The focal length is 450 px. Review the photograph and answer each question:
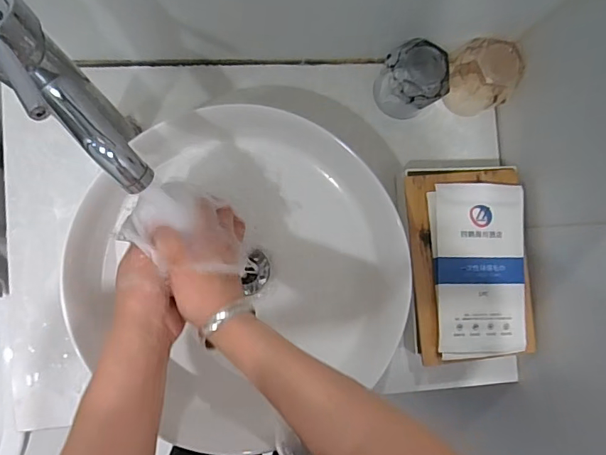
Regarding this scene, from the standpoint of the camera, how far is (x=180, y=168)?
0.548 metres

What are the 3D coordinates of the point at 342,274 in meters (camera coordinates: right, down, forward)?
(0.050, 0.059, 0.565)

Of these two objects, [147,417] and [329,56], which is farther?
[329,56]

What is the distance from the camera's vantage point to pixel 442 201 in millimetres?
549

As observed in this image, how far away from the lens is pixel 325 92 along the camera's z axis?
1.986ft

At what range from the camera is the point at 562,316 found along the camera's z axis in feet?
1.755

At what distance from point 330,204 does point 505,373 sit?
0.340m

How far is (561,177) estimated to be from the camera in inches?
20.60

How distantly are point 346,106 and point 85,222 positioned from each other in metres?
0.354

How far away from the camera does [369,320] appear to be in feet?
1.818

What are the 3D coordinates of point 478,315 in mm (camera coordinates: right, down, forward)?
(212, 106, 545)

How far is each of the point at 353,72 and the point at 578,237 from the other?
34.3cm

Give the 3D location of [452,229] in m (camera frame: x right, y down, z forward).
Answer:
(0.183, 0.002, 0.549)

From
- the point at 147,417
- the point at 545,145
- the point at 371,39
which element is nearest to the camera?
the point at 147,417

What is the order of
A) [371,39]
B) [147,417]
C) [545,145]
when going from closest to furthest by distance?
1. [147,417]
2. [545,145]
3. [371,39]

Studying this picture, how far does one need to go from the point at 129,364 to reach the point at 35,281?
277 mm

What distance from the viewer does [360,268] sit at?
0.560 meters

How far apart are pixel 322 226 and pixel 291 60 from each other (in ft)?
0.741

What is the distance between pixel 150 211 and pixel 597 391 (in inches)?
20.01

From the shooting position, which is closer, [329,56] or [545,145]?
[545,145]

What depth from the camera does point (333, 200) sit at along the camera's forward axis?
1.848ft

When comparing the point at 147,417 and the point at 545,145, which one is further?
the point at 545,145

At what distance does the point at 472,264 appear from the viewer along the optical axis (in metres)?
0.546
